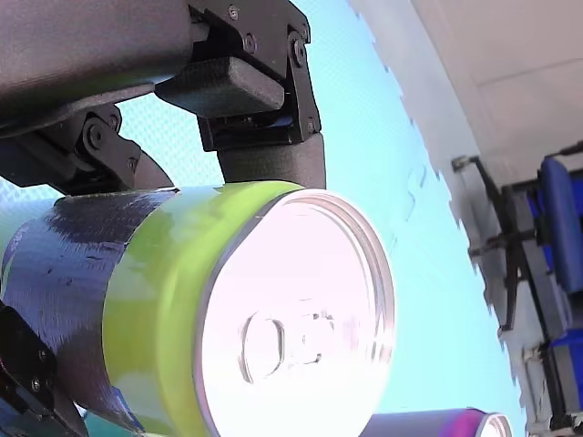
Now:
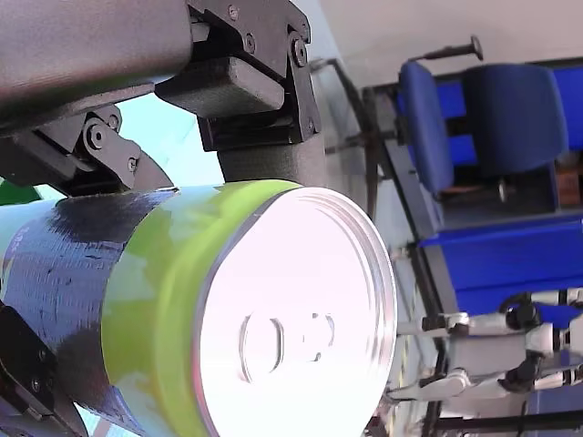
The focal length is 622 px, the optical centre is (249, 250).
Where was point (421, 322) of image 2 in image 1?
[549, 422]
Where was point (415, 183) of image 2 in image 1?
[550, 283]
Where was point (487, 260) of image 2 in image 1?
out of view
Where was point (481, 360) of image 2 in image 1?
out of view
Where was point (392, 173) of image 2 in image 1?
[527, 274]
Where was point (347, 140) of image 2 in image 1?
[489, 242]
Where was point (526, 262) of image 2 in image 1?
out of view
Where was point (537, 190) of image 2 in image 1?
out of view
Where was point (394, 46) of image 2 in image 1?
[531, 142]
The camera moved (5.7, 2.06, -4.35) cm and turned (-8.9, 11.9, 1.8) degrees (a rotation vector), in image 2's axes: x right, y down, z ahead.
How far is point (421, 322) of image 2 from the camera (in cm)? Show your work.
Same point in image 1: (549, 422)
Lens distortion: too large to triangulate
Estimated depth: about 231.4 cm
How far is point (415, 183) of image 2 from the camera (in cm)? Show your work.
Same point in image 1: (550, 283)
Lens distortion: too large to triangulate
Estimated depth: about 276.1 cm
